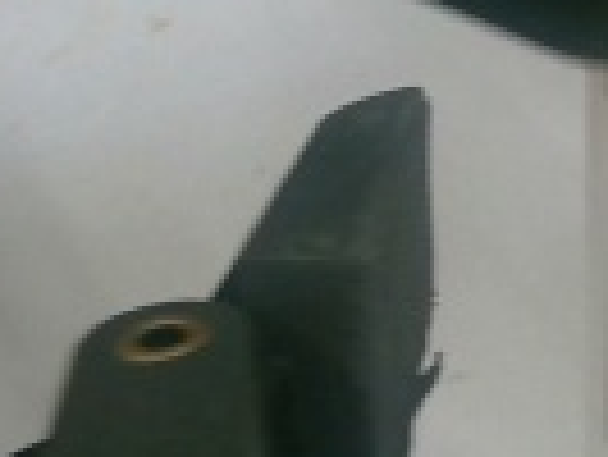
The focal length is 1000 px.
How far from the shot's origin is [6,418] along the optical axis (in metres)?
0.224

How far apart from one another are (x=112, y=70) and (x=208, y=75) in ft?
0.087

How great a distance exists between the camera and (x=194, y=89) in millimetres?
282

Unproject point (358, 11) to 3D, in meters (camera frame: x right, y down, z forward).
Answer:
(0.016, -0.064, 0.294)

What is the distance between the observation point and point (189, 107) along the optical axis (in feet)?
0.912

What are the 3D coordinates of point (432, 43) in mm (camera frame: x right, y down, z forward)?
(36, -52, 280)

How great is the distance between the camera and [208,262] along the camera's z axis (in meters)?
0.241

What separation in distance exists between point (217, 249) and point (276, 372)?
16.2 centimetres

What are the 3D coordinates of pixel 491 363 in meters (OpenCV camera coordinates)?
(0.039, 0.029, 0.209)

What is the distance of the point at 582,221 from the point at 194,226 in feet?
0.302

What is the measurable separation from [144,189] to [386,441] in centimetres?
18.1

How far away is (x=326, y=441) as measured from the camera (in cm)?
8.4

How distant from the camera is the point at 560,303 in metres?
0.215

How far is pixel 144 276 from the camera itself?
0.242m

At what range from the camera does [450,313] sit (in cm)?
21.9

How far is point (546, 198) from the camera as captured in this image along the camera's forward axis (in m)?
0.235
